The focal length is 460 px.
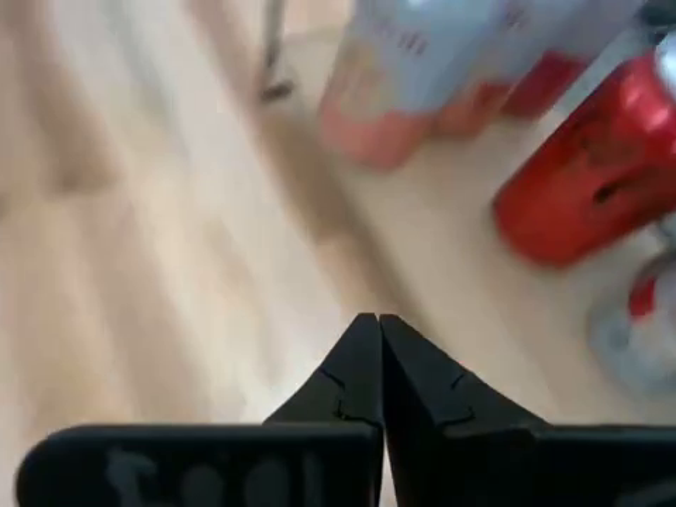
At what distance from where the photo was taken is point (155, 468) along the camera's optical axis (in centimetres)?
3.4

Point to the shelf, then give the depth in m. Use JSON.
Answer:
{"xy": [471, 282], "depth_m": 0.262}

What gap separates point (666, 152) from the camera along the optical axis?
0.184 m

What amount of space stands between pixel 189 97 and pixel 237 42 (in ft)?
0.231

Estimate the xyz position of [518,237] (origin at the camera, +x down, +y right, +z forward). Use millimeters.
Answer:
(-9, 105, 267)

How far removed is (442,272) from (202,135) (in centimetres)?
18.7

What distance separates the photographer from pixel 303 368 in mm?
263

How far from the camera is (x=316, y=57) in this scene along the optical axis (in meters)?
0.308

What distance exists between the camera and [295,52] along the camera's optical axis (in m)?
0.307

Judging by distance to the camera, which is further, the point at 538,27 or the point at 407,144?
the point at 407,144

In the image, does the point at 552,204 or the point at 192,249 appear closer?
the point at 552,204

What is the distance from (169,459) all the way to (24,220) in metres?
0.284

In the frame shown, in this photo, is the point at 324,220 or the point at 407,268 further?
the point at 324,220

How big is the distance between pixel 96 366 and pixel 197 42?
0.250 meters

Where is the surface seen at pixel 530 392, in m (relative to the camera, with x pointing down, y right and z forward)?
(0.074, 0.102, 0.241)

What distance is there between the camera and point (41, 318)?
24.0 centimetres

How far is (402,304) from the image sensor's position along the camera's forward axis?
0.298 metres

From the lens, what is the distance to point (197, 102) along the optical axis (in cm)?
32.7
